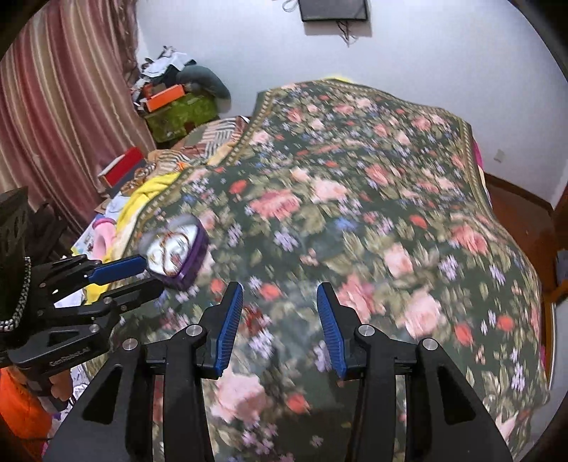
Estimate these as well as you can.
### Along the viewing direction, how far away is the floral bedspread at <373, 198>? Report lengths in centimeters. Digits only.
28.8

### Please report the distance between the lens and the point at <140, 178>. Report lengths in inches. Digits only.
30.4

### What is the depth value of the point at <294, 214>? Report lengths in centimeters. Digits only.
26.4

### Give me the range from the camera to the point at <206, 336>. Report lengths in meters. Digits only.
0.073

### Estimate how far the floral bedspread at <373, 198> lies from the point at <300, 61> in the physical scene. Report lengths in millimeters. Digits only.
1346

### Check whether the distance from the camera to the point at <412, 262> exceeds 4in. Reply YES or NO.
YES

